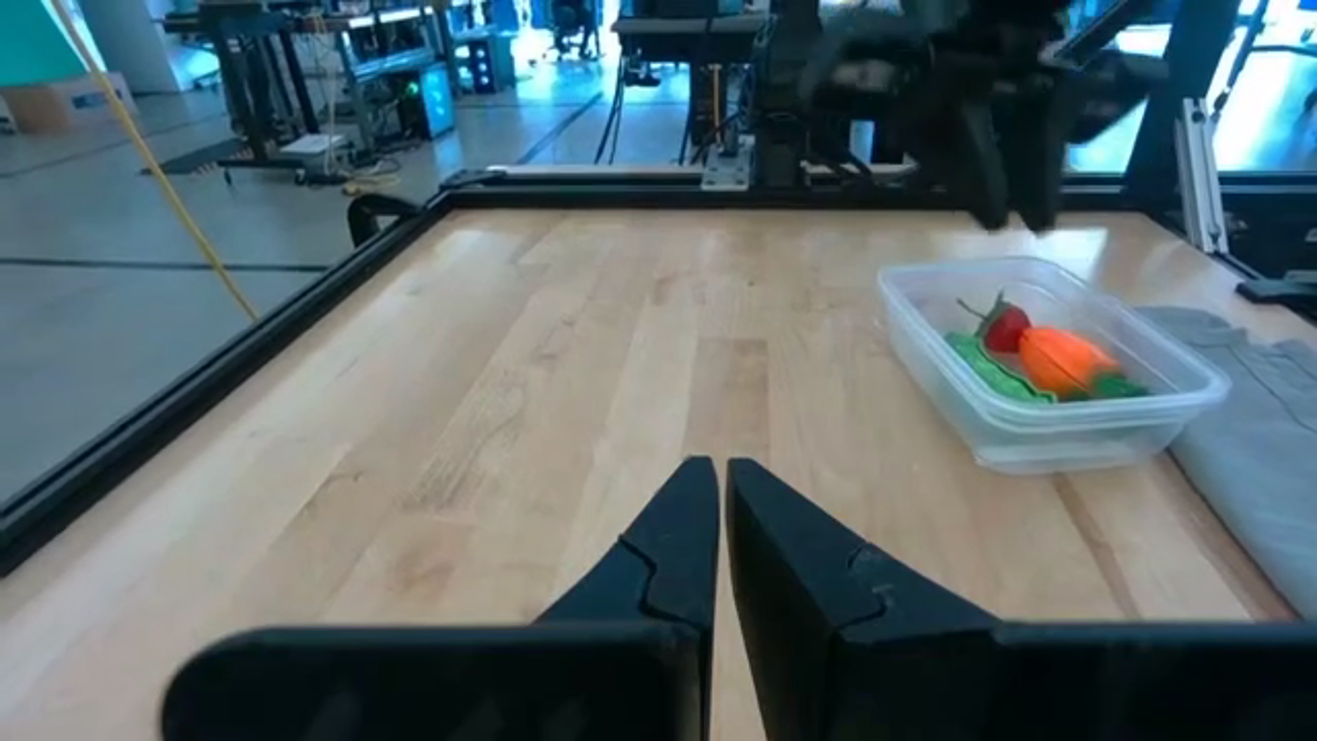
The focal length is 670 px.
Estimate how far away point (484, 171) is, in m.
0.80
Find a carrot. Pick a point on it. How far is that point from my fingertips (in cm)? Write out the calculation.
Where the fingertips would meet: pixel (725, 493), depth ≈ 11.0 cm
Carrot: pixel (1062, 361), depth ≈ 36.7 cm
Forward = object depth - fingertip depth = 36.7 - 11.0 = 25.7 cm
Right of the fingertips ≈ 21.1 cm
Down from the fingertips ≈ -2.8 cm
Total distance = sqrt(forward^2 + right^2 + down^2) = sqrt(25.7^2 + 21.1^2 + (-2.8)^2) = 33.4 cm
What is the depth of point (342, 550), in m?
0.31
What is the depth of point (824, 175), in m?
0.74
